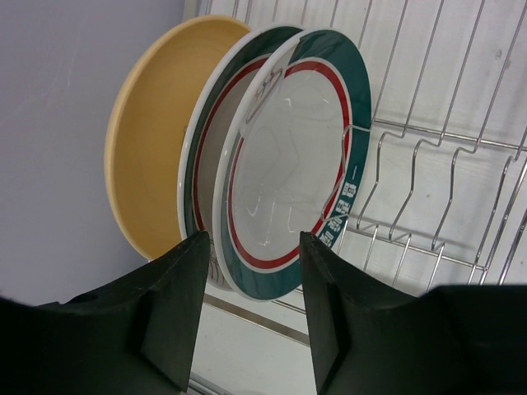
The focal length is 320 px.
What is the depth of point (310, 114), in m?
0.244
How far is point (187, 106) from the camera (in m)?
0.241
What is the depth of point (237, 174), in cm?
18.9
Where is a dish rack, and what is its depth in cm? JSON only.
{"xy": [438, 217], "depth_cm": 31.1}
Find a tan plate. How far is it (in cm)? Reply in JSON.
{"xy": [161, 88], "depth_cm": 21.0}
